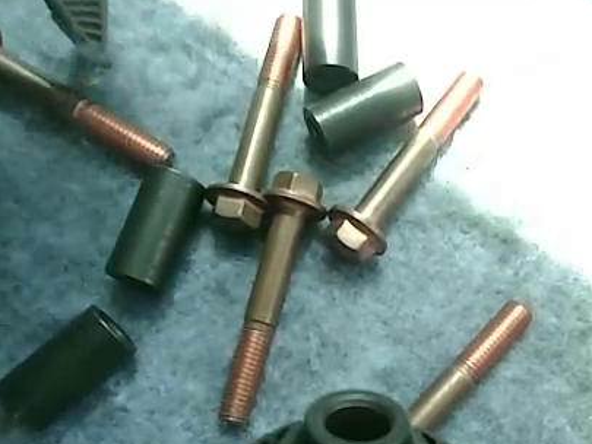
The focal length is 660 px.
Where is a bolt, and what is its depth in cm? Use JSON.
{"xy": [293, 197], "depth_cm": 18.9}
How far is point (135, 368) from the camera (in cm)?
19.0
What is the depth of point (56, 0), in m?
0.171
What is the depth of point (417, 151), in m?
0.201
